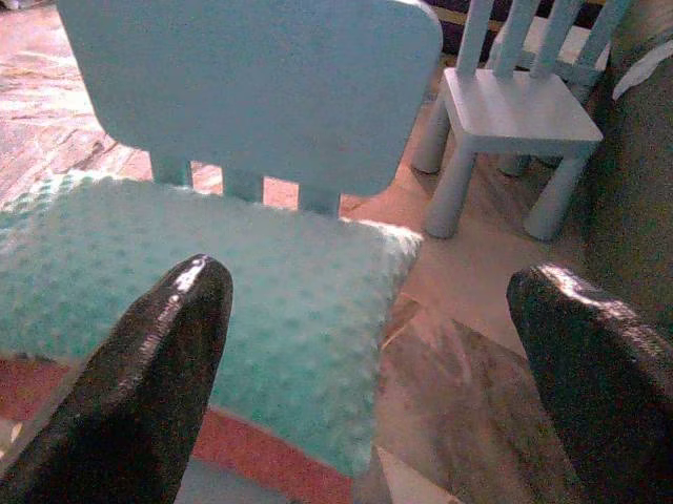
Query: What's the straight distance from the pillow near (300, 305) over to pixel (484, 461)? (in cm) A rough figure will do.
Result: 61 cm
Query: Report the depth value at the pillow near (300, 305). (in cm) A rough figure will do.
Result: 34 cm
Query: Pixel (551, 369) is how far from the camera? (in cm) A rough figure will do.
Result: 9 cm
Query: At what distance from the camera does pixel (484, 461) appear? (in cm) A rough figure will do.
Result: 76 cm
